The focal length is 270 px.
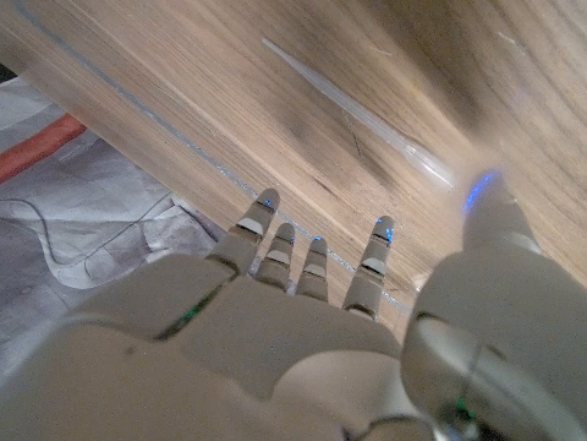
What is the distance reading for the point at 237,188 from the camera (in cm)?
39.9

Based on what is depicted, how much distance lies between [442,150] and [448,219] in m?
0.064

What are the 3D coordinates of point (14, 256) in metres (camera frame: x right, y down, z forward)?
(-0.448, 0.056, 0.526)

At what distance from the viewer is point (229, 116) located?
0.913 ft

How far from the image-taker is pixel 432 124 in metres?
0.153

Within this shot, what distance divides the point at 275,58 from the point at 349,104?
0.195 feet

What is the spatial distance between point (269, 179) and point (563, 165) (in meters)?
0.262

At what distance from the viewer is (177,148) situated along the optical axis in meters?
0.417

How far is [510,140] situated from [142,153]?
0.553m

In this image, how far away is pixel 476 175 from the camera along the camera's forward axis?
0.517ft

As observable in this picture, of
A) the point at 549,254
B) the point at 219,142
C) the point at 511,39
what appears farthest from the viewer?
the point at 219,142

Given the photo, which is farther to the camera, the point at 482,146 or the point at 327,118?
the point at 327,118

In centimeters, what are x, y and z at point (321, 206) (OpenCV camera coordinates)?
(3.2, -1.4, 30.2)

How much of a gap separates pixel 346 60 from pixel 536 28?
0.092m

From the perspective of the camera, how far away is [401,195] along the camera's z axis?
0.212m

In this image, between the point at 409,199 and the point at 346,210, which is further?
the point at 346,210

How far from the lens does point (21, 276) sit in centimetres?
51.8

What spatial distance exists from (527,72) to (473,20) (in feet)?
0.107

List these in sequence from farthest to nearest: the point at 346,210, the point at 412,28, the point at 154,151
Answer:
the point at 154,151
the point at 346,210
the point at 412,28

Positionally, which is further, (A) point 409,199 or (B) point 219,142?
(B) point 219,142

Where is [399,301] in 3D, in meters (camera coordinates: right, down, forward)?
(0.154, 0.109, 0.370)

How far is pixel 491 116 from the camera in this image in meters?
0.129

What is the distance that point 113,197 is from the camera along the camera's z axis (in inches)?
23.26
